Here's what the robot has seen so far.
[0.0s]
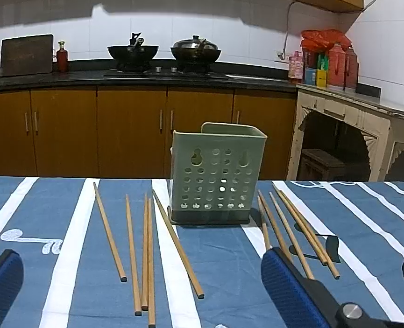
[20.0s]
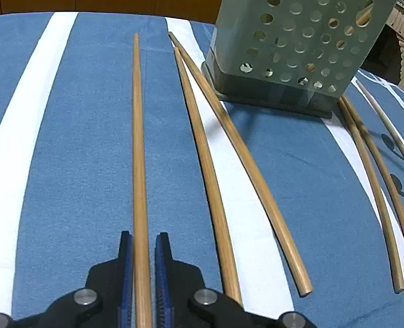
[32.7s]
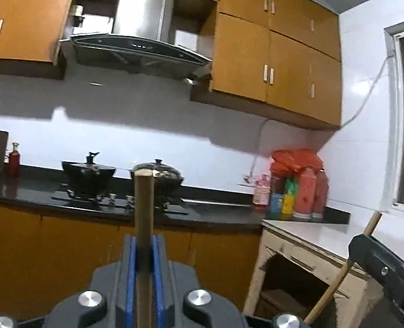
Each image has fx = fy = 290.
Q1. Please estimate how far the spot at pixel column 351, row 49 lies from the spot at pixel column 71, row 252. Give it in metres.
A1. 2.39 m

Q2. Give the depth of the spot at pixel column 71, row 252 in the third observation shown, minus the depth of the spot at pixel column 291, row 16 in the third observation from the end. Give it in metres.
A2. -0.82 m

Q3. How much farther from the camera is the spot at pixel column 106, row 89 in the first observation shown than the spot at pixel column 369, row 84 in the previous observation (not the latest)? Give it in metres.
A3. 1.03 m

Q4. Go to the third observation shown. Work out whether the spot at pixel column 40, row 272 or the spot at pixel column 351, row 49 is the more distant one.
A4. the spot at pixel column 351, row 49

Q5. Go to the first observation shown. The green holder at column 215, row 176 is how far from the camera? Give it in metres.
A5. 0.41 m

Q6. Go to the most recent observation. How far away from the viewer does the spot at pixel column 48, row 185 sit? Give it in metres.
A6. 1.50 m

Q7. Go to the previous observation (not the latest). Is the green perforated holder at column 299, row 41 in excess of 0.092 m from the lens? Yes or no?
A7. yes

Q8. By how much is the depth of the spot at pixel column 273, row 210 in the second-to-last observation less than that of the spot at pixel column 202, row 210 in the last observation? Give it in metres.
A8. 1.55 m

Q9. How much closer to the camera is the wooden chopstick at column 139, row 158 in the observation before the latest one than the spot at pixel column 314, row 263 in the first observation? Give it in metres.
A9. 0.21 m

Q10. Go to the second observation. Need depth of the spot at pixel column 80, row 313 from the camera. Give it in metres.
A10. 0.06 m

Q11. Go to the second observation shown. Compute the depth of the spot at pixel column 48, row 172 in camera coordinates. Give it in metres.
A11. 0.14 m

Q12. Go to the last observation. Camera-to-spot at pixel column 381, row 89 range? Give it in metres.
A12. 1.68 m

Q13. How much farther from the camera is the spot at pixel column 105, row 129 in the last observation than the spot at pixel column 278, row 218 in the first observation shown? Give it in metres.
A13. 1.32 m

